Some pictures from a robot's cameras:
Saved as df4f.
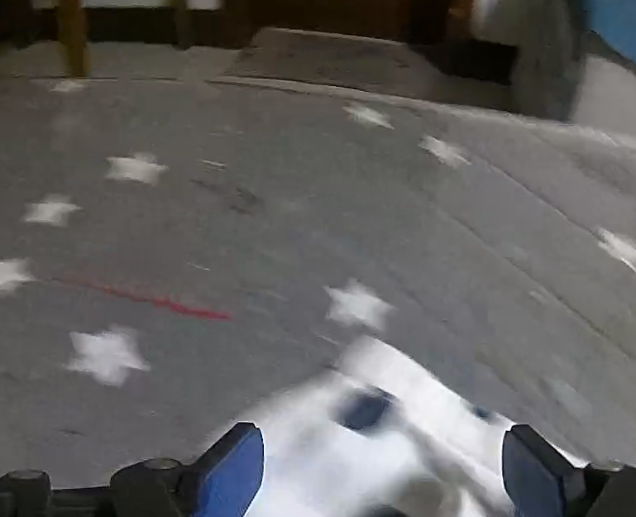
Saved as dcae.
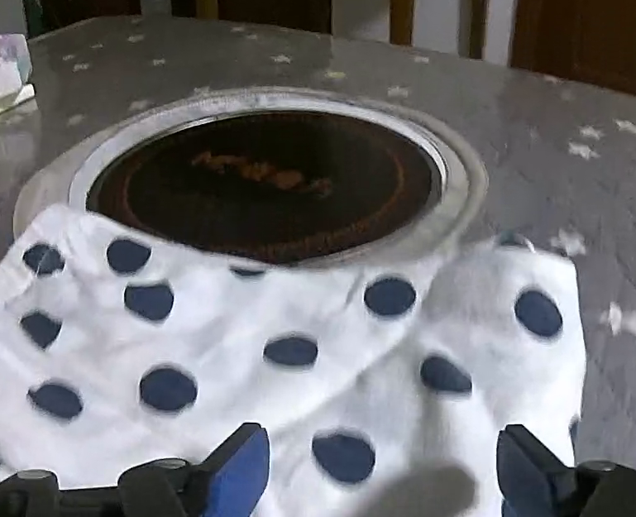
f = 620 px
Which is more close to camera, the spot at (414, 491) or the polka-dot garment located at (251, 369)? spot at (414, 491)
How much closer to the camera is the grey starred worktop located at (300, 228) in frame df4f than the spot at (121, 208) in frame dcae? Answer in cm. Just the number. 10.7
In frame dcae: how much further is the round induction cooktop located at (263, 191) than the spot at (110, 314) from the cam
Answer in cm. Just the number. 16.3
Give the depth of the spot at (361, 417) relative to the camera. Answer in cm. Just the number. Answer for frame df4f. 17.8
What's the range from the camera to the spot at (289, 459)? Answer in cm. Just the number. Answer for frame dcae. 19.0
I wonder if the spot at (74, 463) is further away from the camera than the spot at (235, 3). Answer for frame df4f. no
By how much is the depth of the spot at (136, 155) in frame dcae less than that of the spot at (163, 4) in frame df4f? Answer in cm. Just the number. 159.7
